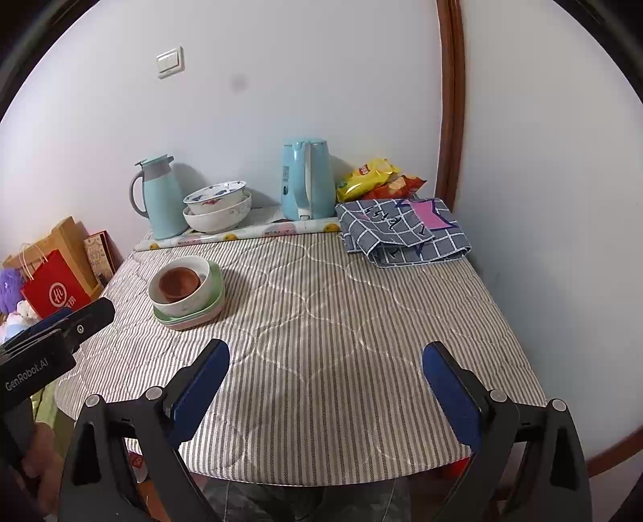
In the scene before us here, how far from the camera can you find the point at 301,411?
0.252 meters

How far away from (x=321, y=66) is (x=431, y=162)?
1.328 feet

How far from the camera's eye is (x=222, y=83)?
47.2cm

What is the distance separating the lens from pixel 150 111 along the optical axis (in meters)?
0.476

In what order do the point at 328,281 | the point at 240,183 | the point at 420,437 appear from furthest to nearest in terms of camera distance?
1. the point at 240,183
2. the point at 328,281
3. the point at 420,437

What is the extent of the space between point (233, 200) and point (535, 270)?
665mm

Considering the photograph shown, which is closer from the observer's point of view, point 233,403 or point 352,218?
point 233,403

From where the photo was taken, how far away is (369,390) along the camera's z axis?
0.916 ft

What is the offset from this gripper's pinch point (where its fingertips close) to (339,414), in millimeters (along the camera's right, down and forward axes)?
(14, 124, 120)

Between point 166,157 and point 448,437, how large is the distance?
2.727 ft

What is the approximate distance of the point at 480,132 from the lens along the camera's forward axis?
425 mm

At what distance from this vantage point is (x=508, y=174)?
365 mm

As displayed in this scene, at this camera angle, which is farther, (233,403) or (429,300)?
(429,300)

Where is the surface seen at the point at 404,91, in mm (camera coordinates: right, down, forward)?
(204, -476, 495)

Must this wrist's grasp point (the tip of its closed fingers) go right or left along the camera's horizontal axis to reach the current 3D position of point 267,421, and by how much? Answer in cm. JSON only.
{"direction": "left", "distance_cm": 6.7}

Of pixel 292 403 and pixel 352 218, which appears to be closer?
pixel 292 403

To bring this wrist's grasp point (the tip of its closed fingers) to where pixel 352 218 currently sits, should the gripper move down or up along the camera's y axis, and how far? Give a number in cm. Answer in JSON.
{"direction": "up", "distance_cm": 15.0}

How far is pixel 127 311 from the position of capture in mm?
387

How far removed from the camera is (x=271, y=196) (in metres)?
0.683

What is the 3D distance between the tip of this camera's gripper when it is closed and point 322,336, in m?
0.233

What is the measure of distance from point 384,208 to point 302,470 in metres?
0.509

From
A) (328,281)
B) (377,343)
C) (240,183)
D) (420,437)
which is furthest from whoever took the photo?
(240,183)

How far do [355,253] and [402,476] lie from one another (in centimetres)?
41.5

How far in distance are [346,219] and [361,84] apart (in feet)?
1.229

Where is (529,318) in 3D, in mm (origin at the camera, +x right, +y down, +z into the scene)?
(369, 81, 334)

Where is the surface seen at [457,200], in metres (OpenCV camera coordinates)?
(0.366, -0.206, 0.604)

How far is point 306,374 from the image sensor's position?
29.8 cm
